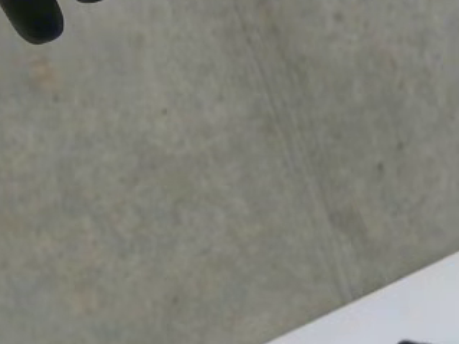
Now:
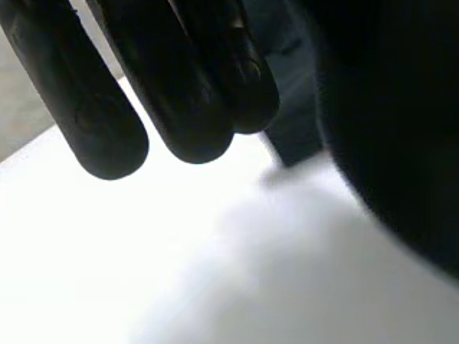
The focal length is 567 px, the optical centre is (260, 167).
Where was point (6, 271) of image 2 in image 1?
out of view
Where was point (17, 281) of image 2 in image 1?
out of view
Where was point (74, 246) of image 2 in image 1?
out of view
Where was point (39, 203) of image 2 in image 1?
out of view
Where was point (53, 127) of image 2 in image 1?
out of view
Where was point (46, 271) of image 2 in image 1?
out of view
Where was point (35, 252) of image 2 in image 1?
out of view
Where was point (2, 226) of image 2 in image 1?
out of view
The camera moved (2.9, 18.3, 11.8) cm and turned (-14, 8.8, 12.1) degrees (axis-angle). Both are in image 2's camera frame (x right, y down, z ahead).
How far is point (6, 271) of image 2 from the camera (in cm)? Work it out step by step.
Match in image 1: out of view, so can't triangulate
Depth by eye: about 32.6 cm
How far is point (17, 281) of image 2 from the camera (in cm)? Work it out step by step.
Match in image 1: out of view, so can't triangulate
Depth by eye: about 30.5 cm
